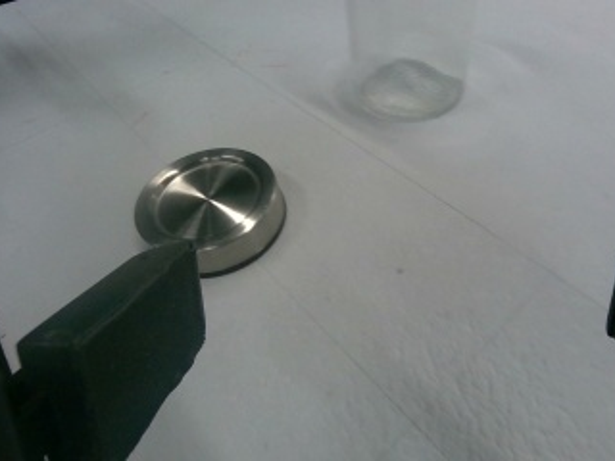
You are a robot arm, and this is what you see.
Someone wants to drag the lid to the jar. Do they drag it right or left in the picture?
(a) right
(b) left

(a) right

To put the jar at the lid, which way in the frame must it move? Select up or down.
(a) down
(b) up

(a) down

Does the lid measure narrower than 5 cm?
(a) Yes
(b) No

(b) No

